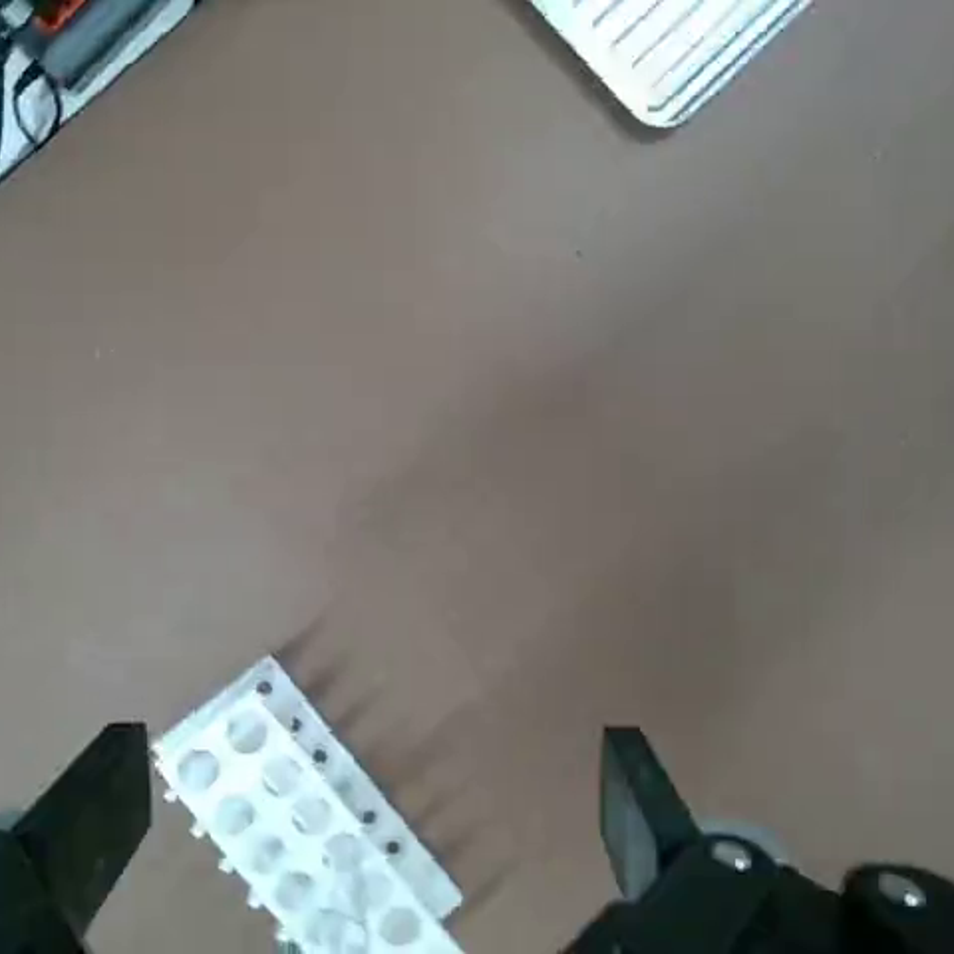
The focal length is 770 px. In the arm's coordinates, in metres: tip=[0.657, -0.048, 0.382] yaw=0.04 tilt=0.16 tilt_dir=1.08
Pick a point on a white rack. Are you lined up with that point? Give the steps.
White rack: at (303, 805)
Spot straight below the gripper: (372, 568)
Offset right in the image ≈ -0.040 m
Offset up in the image ≈ -0.129 m
Image right, in the arm's axes = (cos(yaw), sin(yaw)) = (cos(0.04), sin(0.04)) = (0.999, 0.040)
Image up, in the arm's axes = (-sin(yaw), cos(yaw)) = (-0.040, 0.999)
Move = offset right × image right + offset up × image up = -0.040 × (0.999, 0.040) + (-0.129) × (-0.040, 0.999) = (-0.035, -0.130) m
Target = tip + move = (0.657, -0.048) + (-0.035, -0.130) = (0.622, -0.178) m
Length of the move = √((-0.035)² + (-0.130)²) = 0.135 m
Lined up (within 0.02 m)? 0.135 ≥ 0.02, so no
